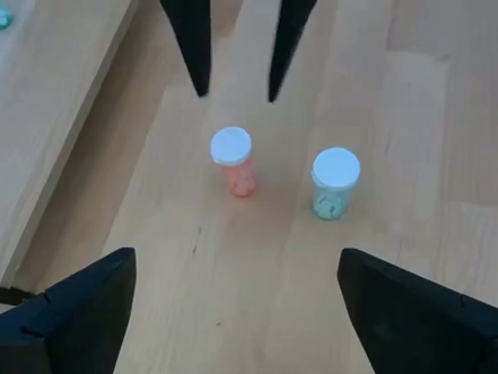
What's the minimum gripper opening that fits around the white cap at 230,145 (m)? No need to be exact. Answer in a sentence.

In reality, the white cap at 230,145 is 0.03m wide.

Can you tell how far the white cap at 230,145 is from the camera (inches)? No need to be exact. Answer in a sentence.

The white cap at 230,145 appears at a camera distance of 9in.

